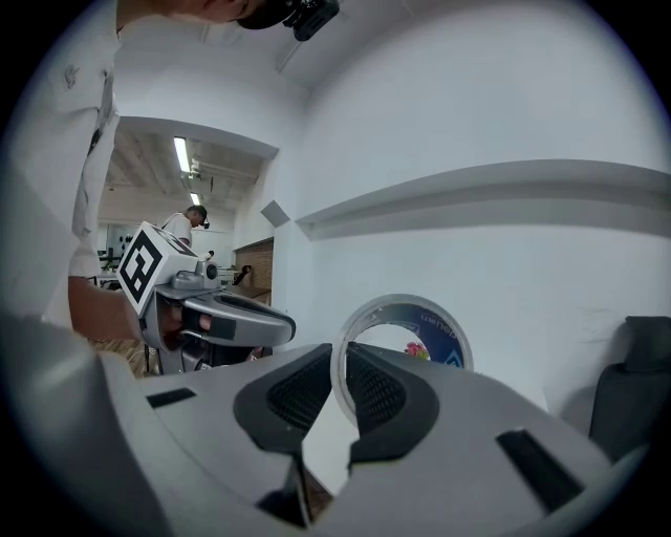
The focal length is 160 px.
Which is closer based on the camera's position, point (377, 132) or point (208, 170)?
point (377, 132)

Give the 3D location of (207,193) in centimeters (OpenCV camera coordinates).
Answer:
(-354.1, -198.9, 335.2)

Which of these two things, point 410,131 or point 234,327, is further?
point 410,131

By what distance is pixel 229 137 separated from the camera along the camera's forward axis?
0.916 meters

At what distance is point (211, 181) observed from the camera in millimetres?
2843

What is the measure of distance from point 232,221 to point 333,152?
5.052 metres

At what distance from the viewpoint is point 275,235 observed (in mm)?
1415

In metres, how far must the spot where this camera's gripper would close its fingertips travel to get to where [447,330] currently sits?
0.094

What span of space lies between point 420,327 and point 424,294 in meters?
0.562

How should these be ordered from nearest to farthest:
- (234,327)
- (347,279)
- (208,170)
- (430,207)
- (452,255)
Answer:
(234,327) < (452,255) < (430,207) < (347,279) < (208,170)

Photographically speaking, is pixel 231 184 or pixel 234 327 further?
pixel 231 184

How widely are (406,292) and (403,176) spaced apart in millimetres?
468

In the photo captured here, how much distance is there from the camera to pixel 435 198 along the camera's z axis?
1.793ft

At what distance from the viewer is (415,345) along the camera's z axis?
0.461 metres

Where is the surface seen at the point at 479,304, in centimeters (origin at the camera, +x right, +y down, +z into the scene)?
(49.3, 13.1, 43.9)

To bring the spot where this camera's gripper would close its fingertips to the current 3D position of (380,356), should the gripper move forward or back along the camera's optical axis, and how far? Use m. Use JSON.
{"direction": "back", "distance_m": 0.020}

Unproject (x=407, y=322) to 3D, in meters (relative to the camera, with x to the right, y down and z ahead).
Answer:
(0.057, 0.046, 0.122)

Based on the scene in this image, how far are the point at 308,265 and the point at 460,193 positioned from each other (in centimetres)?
108.9

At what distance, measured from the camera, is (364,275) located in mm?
844

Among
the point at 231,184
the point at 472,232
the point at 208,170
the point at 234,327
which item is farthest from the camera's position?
the point at 231,184

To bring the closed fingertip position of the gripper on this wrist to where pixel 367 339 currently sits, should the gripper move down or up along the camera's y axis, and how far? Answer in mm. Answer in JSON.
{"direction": "down", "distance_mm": 343}

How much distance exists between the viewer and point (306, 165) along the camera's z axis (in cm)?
108.1

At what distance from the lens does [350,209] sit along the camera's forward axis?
84.6cm

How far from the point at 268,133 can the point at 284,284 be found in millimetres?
1280

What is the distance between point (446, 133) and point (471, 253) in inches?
16.46

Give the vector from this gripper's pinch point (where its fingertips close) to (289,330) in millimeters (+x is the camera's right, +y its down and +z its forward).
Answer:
(-38, 7, 34)

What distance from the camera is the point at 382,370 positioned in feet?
0.241
